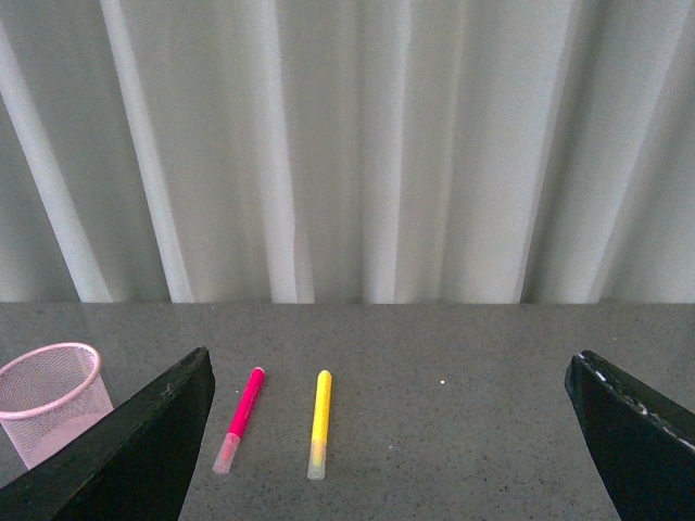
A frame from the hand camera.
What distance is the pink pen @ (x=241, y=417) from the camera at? That's 450 mm.
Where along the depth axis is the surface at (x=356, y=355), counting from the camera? About 552 mm from the camera.
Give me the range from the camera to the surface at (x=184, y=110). Close to 530 mm.
